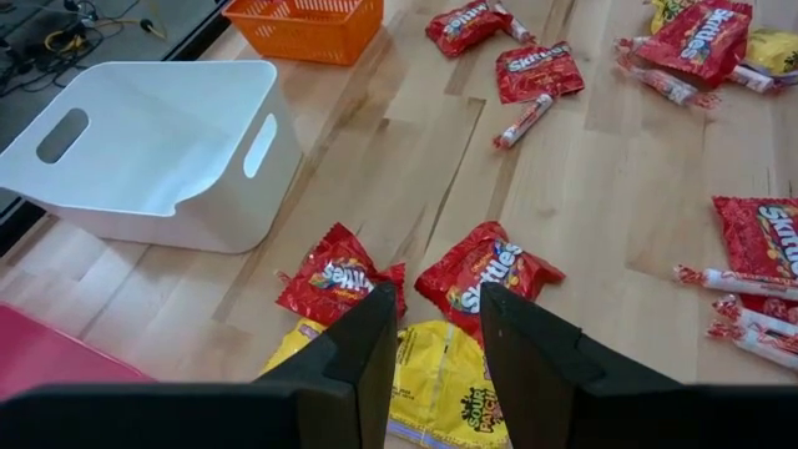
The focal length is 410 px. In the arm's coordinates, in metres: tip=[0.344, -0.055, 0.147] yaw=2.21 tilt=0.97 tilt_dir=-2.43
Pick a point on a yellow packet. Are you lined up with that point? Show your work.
Yellow packet: at (439, 373)
Where the gripper would land if it went straight down: (447, 411)
Gap right in the picture ≈ -0.004 m
Gap up in the picture ≈ 0.019 m
Picture right, in the arm's axes = (cos(yaw), sin(yaw)) = (cos(2.21), sin(2.21)) = (-0.597, 0.803)
Picture up, in the arm's axes = (-sin(yaw), cos(yaw)) = (-0.803, -0.597)
Move = gap right * picture right + gap up * picture up = -0.004 * (-0.597, 0.803) + 0.019 * (-0.803, -0.597) = (-0.013, -0.015) m
Goal = tip + move = (0.344, -0.055) + (-0.013, -0.015) = (0.331, -0.070) m
Length of the move = sqrt((-0.013)^2 + (-0.015)^2) = 0.01985 m
Lined up (within 0.02 m)? 0.01985 < 0.02, so yes
